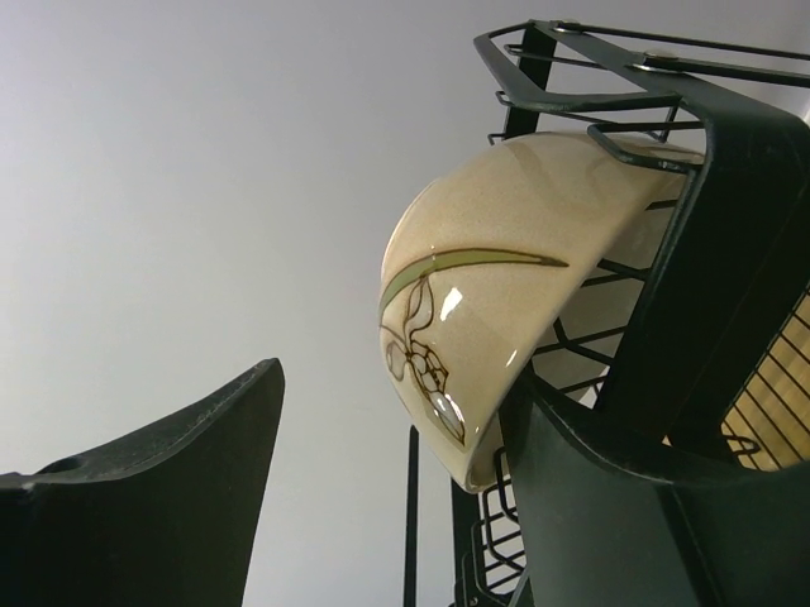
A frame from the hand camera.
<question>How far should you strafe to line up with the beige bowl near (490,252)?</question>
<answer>2.4 centimetres right.</answer>
